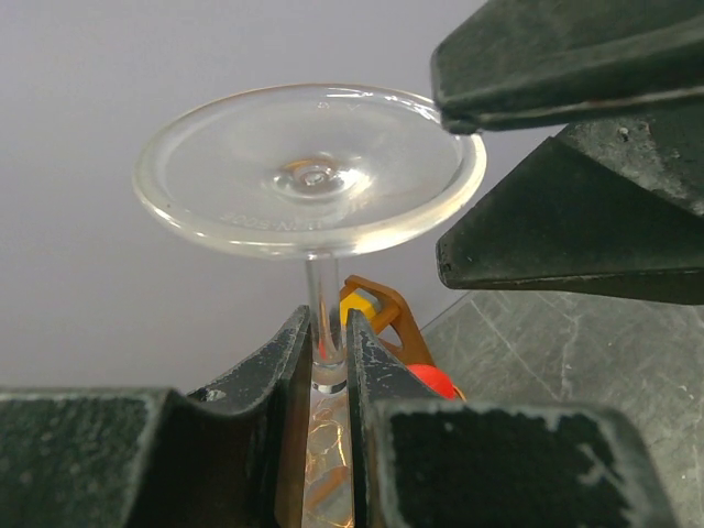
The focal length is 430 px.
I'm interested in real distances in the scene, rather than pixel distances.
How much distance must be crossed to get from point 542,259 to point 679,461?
610 millimetres

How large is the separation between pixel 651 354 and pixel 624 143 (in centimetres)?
68.9

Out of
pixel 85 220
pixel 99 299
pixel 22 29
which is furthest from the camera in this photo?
pixel 99 299

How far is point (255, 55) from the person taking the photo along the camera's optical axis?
23.12 inches

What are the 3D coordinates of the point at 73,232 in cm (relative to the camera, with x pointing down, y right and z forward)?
(-4.6, -37.1, 57.0)

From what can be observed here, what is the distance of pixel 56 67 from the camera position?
49.5 centimetres

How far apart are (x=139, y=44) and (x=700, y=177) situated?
599 mm

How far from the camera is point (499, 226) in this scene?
0.324 ft

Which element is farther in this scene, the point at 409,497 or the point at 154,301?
the point at 154,301

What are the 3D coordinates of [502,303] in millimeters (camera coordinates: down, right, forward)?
(72, 302, 859)

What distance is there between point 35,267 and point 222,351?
0.970 ft

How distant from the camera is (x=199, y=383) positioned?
73.0cm

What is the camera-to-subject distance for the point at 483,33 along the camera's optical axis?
0.063 meters

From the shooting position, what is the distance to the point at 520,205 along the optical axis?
3.95 inches

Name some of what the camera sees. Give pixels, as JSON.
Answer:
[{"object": "wine glass", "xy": [314, 176]}]

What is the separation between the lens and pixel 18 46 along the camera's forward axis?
0.472 metres

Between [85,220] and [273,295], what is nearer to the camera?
[85,220]

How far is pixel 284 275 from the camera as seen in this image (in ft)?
2.395
